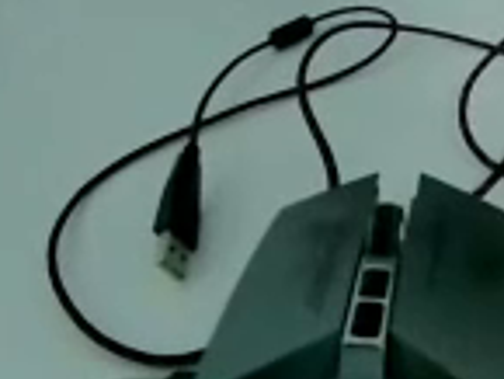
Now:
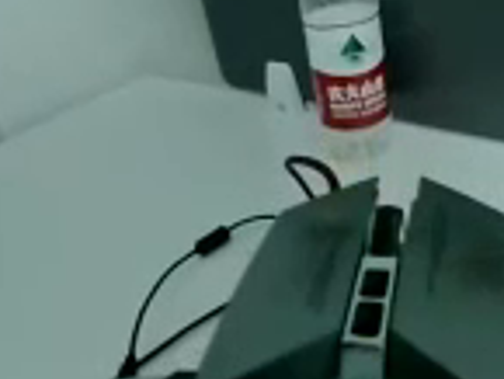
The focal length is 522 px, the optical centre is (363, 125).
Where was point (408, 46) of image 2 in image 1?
out of view
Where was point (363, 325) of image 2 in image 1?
on the gripper
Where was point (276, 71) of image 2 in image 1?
out of view
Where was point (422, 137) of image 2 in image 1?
out of view
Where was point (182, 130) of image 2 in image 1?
out of view
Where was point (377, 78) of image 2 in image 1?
out of view
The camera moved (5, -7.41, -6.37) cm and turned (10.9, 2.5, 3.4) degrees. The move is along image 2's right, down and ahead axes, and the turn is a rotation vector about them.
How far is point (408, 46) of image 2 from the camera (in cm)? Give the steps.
Match in image 1: out of view, so can't triangulate
Depth by eye: about 44.0 cm
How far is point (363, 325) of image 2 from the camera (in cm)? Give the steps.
Match in image 1: it moves with the camera, so can't triangulate
Depth by eye: about 10.0 cm
